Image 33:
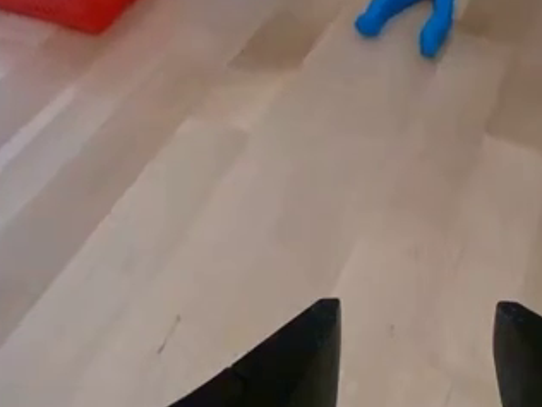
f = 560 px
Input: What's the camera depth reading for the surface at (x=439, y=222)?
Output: 31.3 centimeters
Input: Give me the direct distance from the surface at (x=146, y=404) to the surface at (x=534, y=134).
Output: 28.1 centimeters
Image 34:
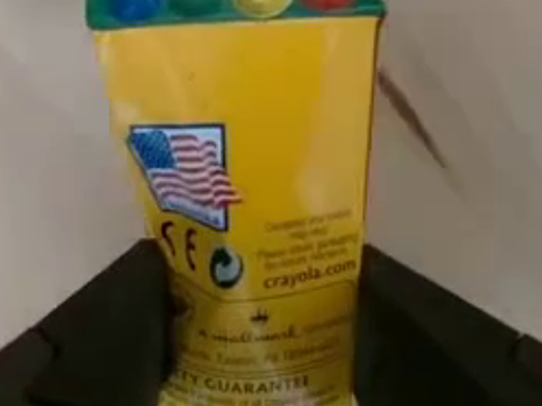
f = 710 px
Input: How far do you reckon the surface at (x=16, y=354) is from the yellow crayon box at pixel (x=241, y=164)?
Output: 3.4 centimeters
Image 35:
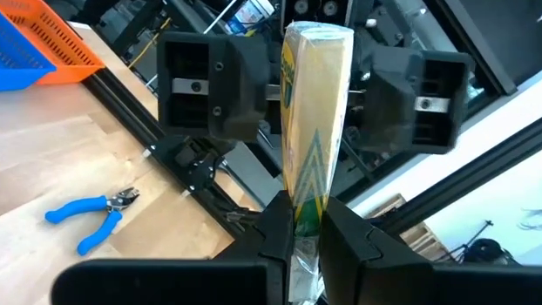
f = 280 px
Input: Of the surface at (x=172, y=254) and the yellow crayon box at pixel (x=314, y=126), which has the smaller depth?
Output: the yellow crayon box at pixel (x=314, y=126)
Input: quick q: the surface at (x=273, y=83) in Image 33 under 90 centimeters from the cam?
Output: yes
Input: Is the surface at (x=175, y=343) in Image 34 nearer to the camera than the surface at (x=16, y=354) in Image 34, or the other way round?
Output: the surface at (x=16, y=354) in Image 34
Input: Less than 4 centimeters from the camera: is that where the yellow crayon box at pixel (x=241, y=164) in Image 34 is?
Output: no
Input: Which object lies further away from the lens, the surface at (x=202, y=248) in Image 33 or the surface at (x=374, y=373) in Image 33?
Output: the surface at (x=202, y=248) in Image 33
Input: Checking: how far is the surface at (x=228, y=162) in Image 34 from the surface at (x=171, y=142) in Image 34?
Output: 0.7 centimeters
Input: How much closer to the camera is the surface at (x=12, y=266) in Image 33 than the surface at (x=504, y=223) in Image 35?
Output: 252.5 centimeters
